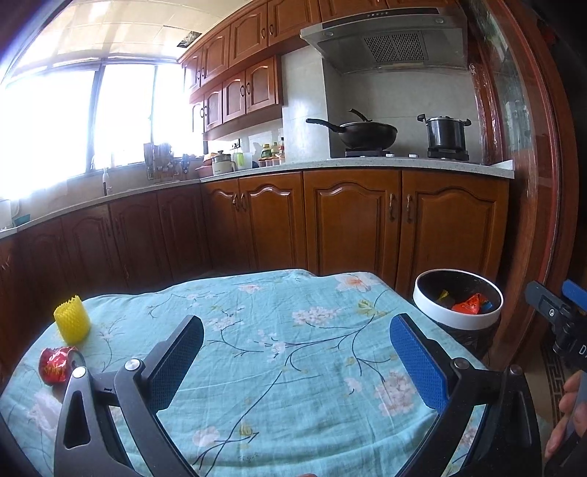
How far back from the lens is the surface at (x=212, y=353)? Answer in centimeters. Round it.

29 cm.

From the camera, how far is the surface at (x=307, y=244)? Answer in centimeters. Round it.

112 cm.

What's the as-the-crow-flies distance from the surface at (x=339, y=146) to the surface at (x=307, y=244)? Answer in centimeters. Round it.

64 cm.

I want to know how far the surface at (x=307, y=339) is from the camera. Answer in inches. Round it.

13 in.

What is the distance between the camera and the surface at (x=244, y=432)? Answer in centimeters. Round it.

17 cm.

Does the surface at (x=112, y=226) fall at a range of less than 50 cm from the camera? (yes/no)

No.

